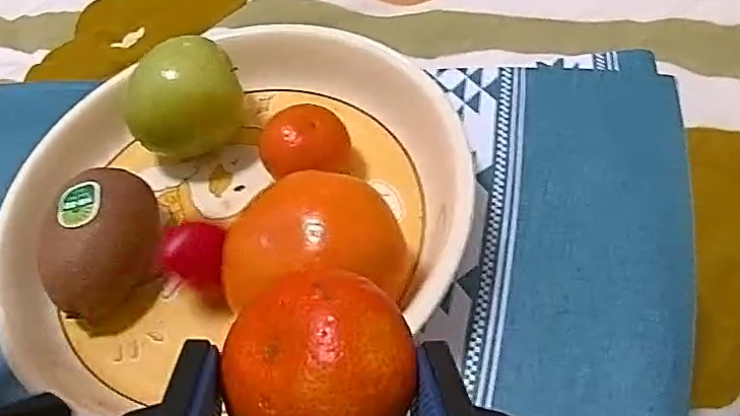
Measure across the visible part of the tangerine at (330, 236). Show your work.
True size ≈ 5.6 cm
Endpoints: (225, 244), (401, 232)
Apparent size = √((401 - 225)² + (244 - 232)²) = 176 px
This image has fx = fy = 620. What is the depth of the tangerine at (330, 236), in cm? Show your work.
Depth = focal length × true size / apparent size = 620 × 5.6 / 176 = 19.7 cm
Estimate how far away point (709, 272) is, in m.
0.381
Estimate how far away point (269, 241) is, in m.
0.191
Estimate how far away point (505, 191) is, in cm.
24.3
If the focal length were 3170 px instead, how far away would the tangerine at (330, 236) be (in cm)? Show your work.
Depth = focal length × true size / apparent size = 3170 × 5.6 / 176 = 100.9 cm
